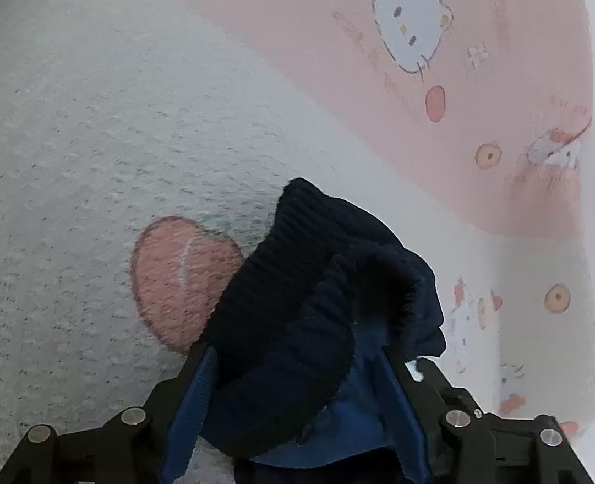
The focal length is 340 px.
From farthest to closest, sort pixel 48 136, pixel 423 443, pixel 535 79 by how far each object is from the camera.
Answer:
1. pixel 535 79
2. pixel 48 136
3. pixel 423 443

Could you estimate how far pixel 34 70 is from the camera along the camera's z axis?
0.092 meters

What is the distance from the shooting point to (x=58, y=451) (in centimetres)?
5.3

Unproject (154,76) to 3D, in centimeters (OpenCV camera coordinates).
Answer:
(-6.9, -8.1, 14.0)

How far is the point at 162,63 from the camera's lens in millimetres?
144

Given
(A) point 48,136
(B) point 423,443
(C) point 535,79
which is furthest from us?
(C) point 535,79

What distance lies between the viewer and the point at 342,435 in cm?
10.0

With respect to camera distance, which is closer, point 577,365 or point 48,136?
point 48,136

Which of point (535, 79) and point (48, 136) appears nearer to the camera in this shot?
point (48, 136)

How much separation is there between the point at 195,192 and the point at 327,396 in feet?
0.338

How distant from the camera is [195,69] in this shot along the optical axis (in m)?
0.160

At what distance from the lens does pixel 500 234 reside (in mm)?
658

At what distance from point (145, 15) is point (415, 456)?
21.5 centimetres

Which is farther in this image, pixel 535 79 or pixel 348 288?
pixel 535 79

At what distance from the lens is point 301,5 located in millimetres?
242

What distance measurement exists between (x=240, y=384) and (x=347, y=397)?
0.117 feet

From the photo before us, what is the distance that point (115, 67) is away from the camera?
0.123 metres

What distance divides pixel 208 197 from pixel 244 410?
0.095 metres

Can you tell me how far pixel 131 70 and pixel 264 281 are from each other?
0.379ft

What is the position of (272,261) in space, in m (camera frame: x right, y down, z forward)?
(-0.009, 0.007, 0.120)

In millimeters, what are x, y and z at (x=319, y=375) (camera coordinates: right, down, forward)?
(7, 42, 102)

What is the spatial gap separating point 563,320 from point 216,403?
680 millimetres

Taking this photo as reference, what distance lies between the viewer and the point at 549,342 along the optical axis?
0.501 meters
